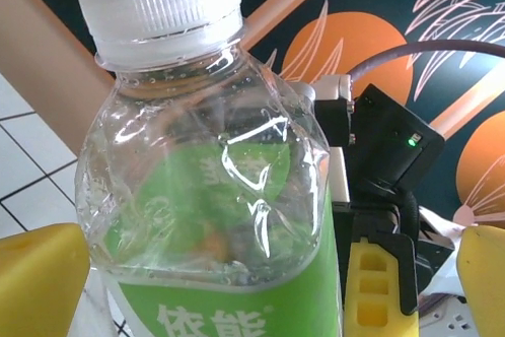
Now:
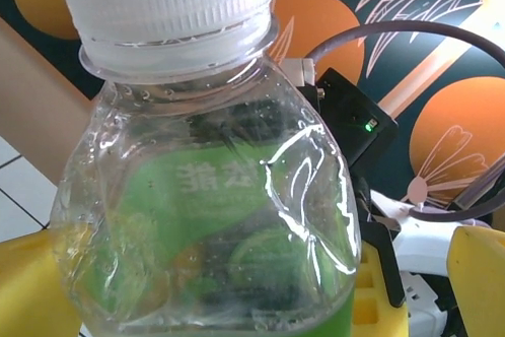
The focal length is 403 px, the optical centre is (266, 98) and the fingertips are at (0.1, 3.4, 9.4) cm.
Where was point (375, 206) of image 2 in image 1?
[427, 223]
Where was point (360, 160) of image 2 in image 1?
[406, 175]
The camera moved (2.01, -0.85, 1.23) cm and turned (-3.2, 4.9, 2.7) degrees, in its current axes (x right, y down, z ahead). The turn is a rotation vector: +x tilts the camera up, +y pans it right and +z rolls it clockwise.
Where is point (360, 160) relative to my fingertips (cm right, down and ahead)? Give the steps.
In image 1: (406, 175)
Lens distortion: small
Corrected for the turn = (406, 175) rotated by (3.2, -4.9, -2.7) degrees = (370, 145)
Parallax in y = 145 - 160 = -15 px
Pixels from centre = 145 - 98 = 47 px
Depth = (focal length * move down - pixels from centre * move ahead) / parallax = (403 * (-0.85) - 47 * 1.23) / (-15) = (-342.55 - 57.81) / (-15) = -400.36 / (-15) = 26.7 cm
Right of the camera = (x - centre x) * depth / focal length = (360 - 266) * 26.7 / 403 = 6.2 cm
Down from the camera = (y - centre y) * depth / focal length = (160 - 98) * 26.7 / 403 = 4.1 cm
From the fingertips = (right, down, depth) - fingertips = (6.2, 4.1, 26.7) - (0.1, 3.4, 9.4) = (6.1, 0.7, 17.3) cm
Between the fingers? no
